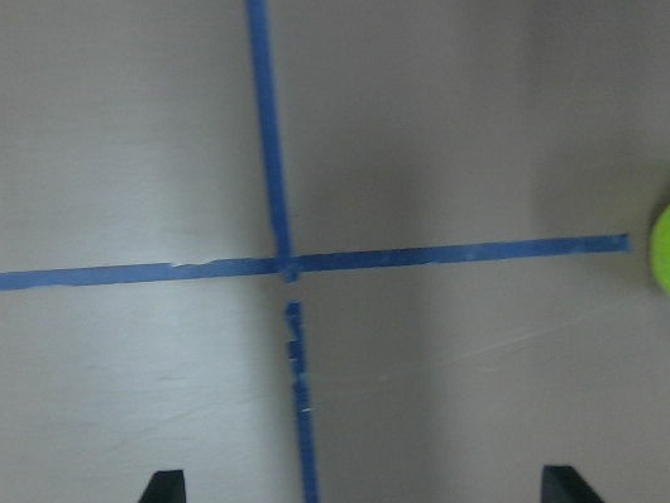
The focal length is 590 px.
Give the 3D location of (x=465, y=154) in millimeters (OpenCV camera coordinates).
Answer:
(70, -52, 318)

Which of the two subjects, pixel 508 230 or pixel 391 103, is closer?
pixel 391 103

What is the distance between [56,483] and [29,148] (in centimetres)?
20.2

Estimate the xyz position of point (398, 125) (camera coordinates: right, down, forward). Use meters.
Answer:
(0.033, -0.066, 0.312)

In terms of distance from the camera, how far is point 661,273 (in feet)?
1.045

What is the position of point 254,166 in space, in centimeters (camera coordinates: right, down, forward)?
(-4.3, -4.5, 31.2)

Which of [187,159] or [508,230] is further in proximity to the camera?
[508,230]

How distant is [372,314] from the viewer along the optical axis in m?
0.336

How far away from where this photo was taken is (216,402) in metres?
0.343

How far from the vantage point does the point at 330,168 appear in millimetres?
315

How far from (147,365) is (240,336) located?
0.057m

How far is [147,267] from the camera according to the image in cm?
32.0

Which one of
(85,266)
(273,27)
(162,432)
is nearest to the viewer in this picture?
(273,27)

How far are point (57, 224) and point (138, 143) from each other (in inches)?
2.49

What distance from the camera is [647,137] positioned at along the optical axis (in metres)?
0.323

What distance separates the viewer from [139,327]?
329 mm

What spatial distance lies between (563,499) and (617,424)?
0.267 meters

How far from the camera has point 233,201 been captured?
31.5 centimetres

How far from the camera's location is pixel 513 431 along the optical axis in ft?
1.182

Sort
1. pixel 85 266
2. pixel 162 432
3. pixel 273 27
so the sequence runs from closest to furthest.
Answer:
pixel 273 27 → pixel 85 266 → pixel 162 432

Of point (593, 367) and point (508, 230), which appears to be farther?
point (593, 367)

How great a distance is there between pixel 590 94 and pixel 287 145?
16.1 cm

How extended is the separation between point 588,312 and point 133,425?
27.6cm
